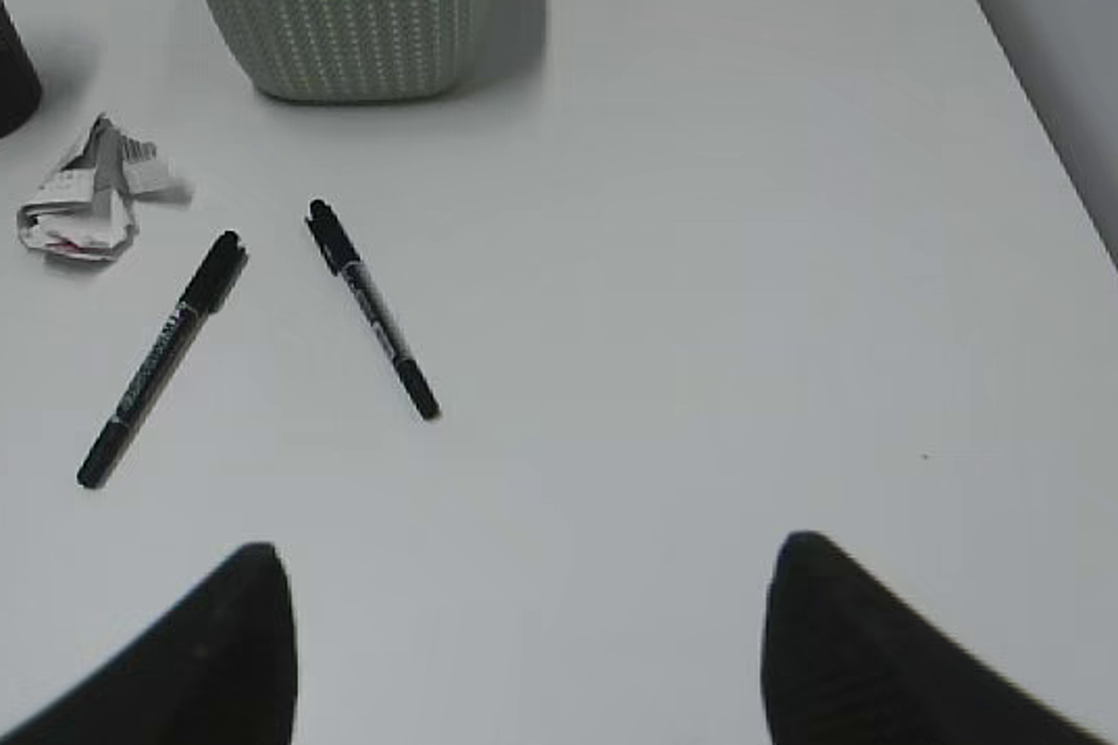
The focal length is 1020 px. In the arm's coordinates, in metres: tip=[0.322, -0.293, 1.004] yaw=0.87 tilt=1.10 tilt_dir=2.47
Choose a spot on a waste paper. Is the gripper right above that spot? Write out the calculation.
Waste paper: at (84, 202)
Spot straight below the gripper: below the image
Error right in the image: about -0.207 m
Error up in the image: about 0.307 m
Image right, in the arm's axes = (cos(yaw), sin(yaw)) = (cos(0.87), sin(0.87)) = (0.645, 0.764)
Image up, in the arm's axes = (-sin(yaw), cos(yaw)) = (-0.764, 0.645)
Move = error right * image right + error up * image up = -0.207 * (0.645, 0.764) + 0.307 * (-0.764, 0.645) = (-0.368, 0.040) m
Goal = tip + move = (0.322, -0.293) + (-0.368, 0.040) = (-0.046, -0.253) m
Length of the move = sqrt((-0.368)^2 + 0.040^2) = 0.370 m
Lined up (within 0.02 m)? 0.370 >= 0.02, so no
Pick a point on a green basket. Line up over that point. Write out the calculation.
Green basket: at (346, 15)
Spot straight below the gripper: below the image
Error right in the image: about -0.089 m
Error up in the image: about 0.388 m
Image right, in the arm's axes = (cos(yaw), sin(yaw)) = (cos(0.87), sin(0.87)) = (0.645, 0.764)
Image up, in the arm's axes = (-sin(yaw), cos(yaw)) = (-0.764, 0.645)
Move = error right * image right + error up * image up = -0.089 * (0.645, 0.764) + 0.388 * (-0.764, 0.645) = (-0.354, 0.182) m
Goal = tip + move = (0.322, -0.293) + (-0.354, 0.182) = (-0.032, -0.111) m
Length of the move = sqrt((-0.354)^2 + 0.182^2) = 0.398 m
Lined up before moving (within 0.02 m)? 0.398 >= 0.02, so no
